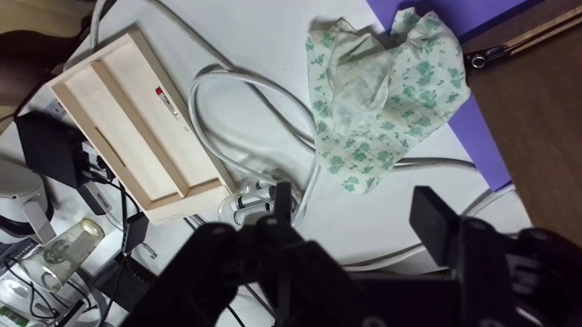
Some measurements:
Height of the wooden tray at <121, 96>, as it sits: 3.2 cm
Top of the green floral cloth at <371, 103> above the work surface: 4.0 cm
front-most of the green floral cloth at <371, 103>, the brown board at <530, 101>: The brown board
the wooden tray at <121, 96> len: 29.0 cm
